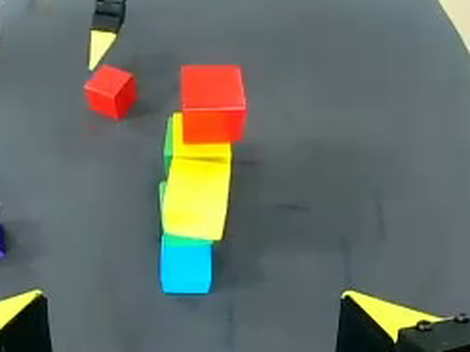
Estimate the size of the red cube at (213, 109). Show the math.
Physical size ~ 3.8 cm
Endpoints: (212, 66), (215, 140)
Size in the image = sqrt((215 - 212)**2 + (140 - 66)**2) = 74 px
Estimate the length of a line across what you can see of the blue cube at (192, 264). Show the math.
Physical size ~ 3.1 cm
Endpoints: (160, 264), (212, 264)
Size in the image = 212 - 160 = 52 px
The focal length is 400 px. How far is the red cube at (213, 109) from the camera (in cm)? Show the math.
Depth = focal length * physical size / size in the image = 400 * 3.8 / 74 = 20.5 cm
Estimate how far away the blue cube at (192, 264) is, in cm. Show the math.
Depth = focal length * physical size / size in the image = 400 * 3.1 / 52 = 23.8 cm
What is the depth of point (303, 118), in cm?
34.1
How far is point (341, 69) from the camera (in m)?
0.38
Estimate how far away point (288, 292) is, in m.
0.25
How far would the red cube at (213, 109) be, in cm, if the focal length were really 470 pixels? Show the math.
Depth = focal length * physical size / size in the image = 470 * 3.8 / 74 = 24.1 cm
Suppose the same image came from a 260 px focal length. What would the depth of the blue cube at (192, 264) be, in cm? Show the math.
Depth = focal length * physical size / size in the image = 260 * 3.1 / 52 = 15.5 cm
